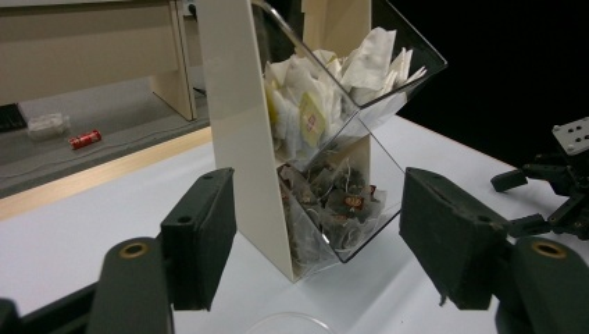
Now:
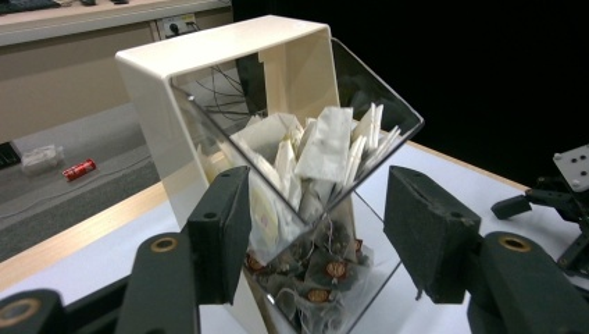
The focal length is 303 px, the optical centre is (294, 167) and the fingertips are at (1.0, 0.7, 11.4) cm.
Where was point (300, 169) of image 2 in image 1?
[346, 80]
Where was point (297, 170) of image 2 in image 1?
[343, 81]
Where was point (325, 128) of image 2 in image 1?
[370, 46]
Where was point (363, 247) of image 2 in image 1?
[376, 191]
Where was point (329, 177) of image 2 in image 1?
[371, 87]
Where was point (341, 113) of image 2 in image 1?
[385, 34]
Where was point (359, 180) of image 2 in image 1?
[392, 92]
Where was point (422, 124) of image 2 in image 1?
[446, 66]
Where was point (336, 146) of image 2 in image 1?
[379, 62]
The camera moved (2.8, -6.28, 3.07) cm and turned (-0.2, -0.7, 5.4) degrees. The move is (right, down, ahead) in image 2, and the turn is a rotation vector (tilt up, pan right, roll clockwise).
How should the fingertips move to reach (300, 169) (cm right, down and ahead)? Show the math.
Match in image 1: (346, 80)
Lens distortion: small
Without the rotation = (346, 80) rotated by (0.2, 0.7, -5.4) degrees = (341, 74)
Parallax in y = 74 - 169 = -95 px
Pixels from centre = 74 - 167 = -93 px
Depth = (focal length × move down - pixels from centre × move ahead) / parallax = (303 × (-6.28) - (-93) × 3.07) / (-95) = (-1902.84 - (-285.51)) / (-95) = -1617.33 / (-95) = 17.0 cm
Right of the camera = (x - centre x) × depth / focal length = (300 - 294) × 17.0 / 303 = 0.3 cm
Down from the camera = (y - centre y) × depth / focal length = (169 - 167) × 17.0 / 303 = 0.1 cm
From the fingertips = (right, down, depth) - fingertips = (0.3, 0.1, 17.0) - (1.0, 0.7, 11.4) = (-0.7, -0.6, 5.6) cm
Between the fingers? no
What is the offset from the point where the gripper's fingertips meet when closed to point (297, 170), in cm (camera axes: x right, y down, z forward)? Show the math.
Match in image 1: (343, 81)
Lens distortion: small
Without the rotation = (343, 81) rotated by (0.2, 0.7, -5.4) degrees = (338, 75)
Parallax in y = 75 - 170 = -95 px
Pixels from centre = 75 - 167 = -92 px
Depth = (focal length × move down - pixels from centre × move ahead) / parallax = (303 × (-6.28) - (-92) × 3.07) / (-95) = (-1902.84 - (-282.44)) / (-95) = -1620.4 / (-95) = 17.1 cm
Right of the camera = (x - centre x) × depth / focal length = (297 - 294) × 17.1 / 303 = 0.2 cm
Down from the camera = (y - centre y) × depth / focal length = (170 - 167) × 17.1 / 303 = 0.2 cm
From the fingertips = (right, down, depth) - fingertips = (0.2, 0.2, 17.1) - (1.0, 0.7, 11.4) = (-0.8, -0.5, 5.7) cm
Between the fingers? no
